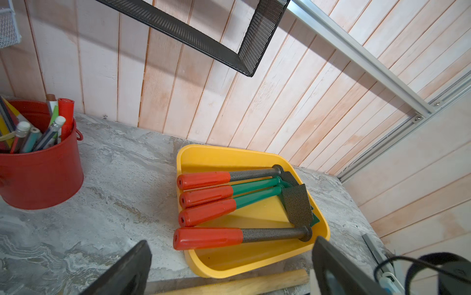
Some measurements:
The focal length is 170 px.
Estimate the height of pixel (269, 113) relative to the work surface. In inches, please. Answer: 5.5 in
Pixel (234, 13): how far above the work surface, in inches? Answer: 11.8 in
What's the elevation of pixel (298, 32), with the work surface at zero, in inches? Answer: 13.2 in
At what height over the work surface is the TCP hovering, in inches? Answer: 9.0 in
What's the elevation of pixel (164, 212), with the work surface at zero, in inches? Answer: 0.0 in
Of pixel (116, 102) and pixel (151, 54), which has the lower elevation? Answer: Pixel (116, 102)
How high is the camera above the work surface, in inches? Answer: 12.6 in
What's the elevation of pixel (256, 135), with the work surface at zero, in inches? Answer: 2.3 in
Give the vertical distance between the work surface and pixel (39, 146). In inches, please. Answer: 4.5 in
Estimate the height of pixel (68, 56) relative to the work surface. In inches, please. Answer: 4.1 in
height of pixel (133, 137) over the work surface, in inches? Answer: 0.0 in
